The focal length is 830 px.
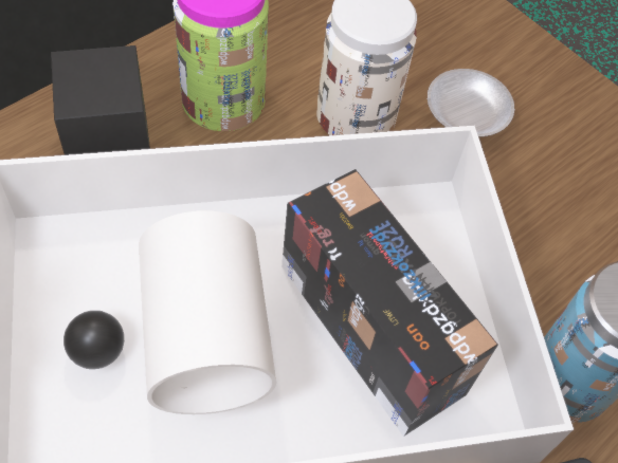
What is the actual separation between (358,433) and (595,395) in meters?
0.17

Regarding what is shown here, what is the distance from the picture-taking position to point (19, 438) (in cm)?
59.1

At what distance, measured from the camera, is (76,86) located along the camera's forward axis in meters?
0.65

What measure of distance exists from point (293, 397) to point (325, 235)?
0.421 ft

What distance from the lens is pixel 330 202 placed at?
0.60 m

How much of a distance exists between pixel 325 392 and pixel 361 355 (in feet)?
0.14

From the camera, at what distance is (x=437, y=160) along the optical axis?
70.6 cm

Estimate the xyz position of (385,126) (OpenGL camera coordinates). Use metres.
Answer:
(0.068, 0.094, -0.738)

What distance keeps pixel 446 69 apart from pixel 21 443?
508mm

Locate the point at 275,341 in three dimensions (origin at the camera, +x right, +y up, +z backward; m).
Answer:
(-0.026, -0.085, -0.643)

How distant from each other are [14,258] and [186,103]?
19.7 centimetres

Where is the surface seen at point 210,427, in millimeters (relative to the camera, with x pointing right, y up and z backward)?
(-71, -142, -604)

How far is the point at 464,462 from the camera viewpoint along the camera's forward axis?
0.57m

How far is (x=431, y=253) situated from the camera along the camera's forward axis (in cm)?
69.6

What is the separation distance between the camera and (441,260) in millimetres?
693

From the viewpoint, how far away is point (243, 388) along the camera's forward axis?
583 mm

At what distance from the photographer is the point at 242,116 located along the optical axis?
2.415 feet
